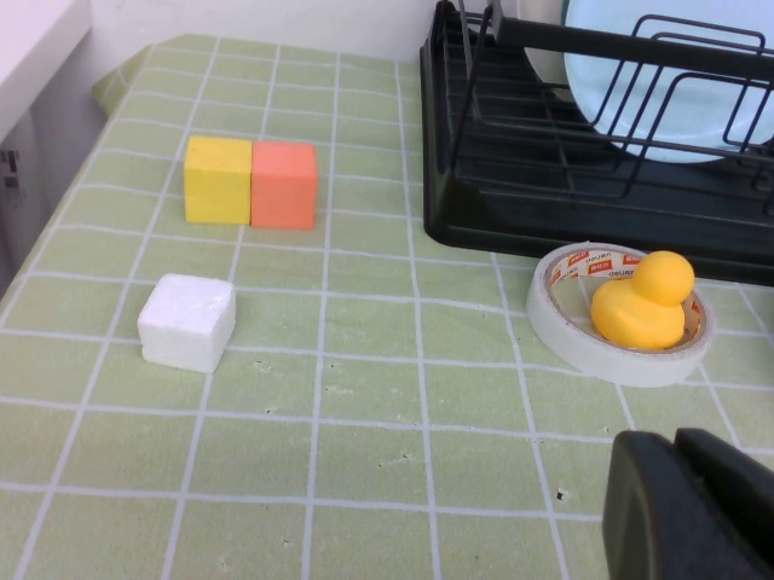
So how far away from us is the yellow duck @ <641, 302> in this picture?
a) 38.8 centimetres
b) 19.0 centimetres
a
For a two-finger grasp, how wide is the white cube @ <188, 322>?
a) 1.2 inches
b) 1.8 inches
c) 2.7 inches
b
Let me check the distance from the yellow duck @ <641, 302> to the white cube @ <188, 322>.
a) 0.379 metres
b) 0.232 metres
b
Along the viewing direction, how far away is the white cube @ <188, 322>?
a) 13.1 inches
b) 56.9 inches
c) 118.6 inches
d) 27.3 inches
a
